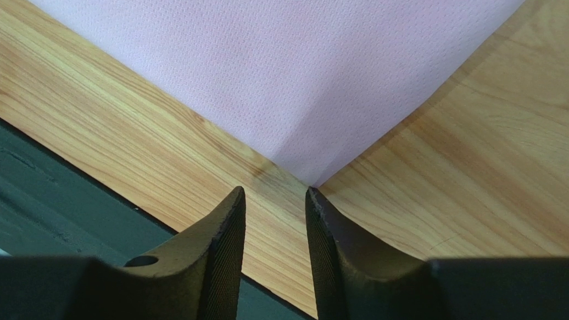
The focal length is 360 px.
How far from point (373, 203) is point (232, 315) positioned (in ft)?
0.249

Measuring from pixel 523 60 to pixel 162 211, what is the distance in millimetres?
166

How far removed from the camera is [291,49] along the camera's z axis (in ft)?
0.391

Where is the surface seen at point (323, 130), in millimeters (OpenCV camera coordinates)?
(15, -11, 133)

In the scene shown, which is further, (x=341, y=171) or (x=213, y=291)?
(x=341, y=171)

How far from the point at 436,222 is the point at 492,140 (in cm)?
4.1

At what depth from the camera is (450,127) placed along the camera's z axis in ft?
0.394

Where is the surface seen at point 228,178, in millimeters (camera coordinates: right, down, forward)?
(-25, 8, 160)

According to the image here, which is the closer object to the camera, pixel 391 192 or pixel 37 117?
pixel 391 192

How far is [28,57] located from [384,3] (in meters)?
0.150

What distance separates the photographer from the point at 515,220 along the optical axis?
13.3 centimetres

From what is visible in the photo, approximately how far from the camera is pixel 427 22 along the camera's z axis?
10.4 centimetres

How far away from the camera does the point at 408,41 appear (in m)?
0.108

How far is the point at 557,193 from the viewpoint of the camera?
0.123 metres

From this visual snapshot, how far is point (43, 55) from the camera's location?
0.149 m

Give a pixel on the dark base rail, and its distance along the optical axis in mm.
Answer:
(6, 190), 209 mm

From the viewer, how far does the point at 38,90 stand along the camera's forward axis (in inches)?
6.35

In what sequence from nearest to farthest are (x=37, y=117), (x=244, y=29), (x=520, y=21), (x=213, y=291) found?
(x=213, y=291)
(x=520, y=21)
(x=244, y=29)
(x=37, y=117)
